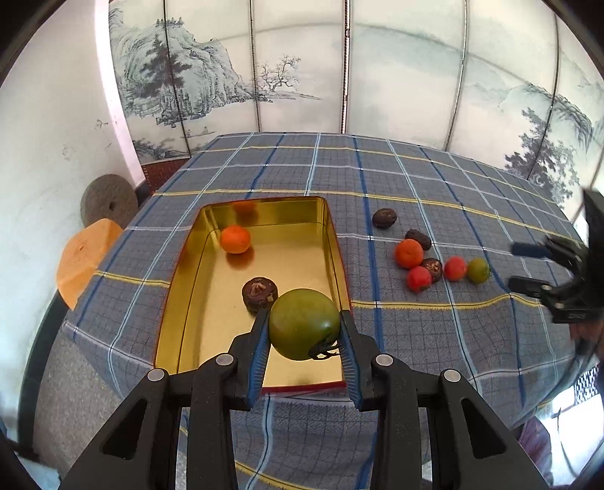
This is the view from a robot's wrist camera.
After mirroring the image left-to-right, would the orange fruit at pixel 407,252 sit to the left or right of the dark brown fruit at pixel 259,293?

Left.

If the arm picks up objects in order from the left of the image to the right, which does it grab first, the green fruit at pixel 305,319 or the small red tomato at pixel 418,278?

The green fruit.

If the small red tomato at pixel 418,278 slid sideways at a constant speed, which way, right or left, would get it out of the photo later?

Left.

If the image were flipped left-to-right, on which side of the orange fruit at pixel 407,252 would the green fruit at pixel 305,319 be, right or left?

Right.

A robot ignoring depth compares the image sizes of the green fruit at pixel 305,319 and the small red tomato at pixel 418,278. Would it underestimate or overestimate the true size of the green fruit at pixel 305,319 relative to the small red tomato at pixel 418,278?

Overestimate.

